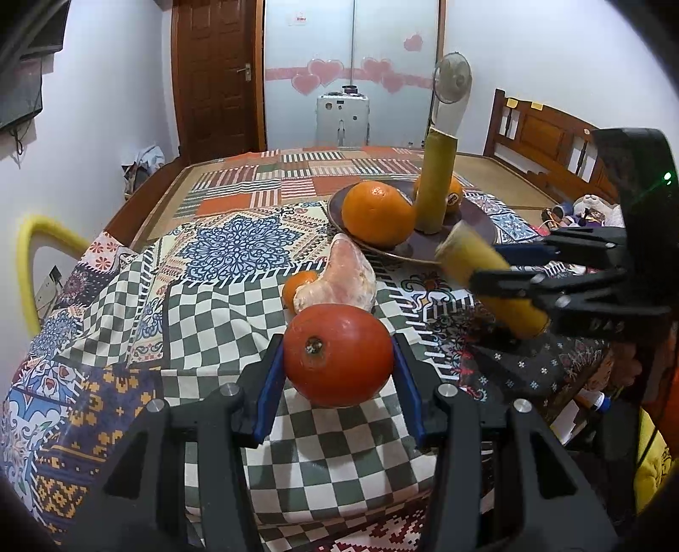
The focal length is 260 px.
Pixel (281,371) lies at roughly 9.4 cm from the camera.
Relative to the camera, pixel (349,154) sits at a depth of 115.7 cm.
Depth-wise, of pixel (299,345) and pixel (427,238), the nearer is pixel (299,345).
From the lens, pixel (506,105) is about 116.5 cm away.
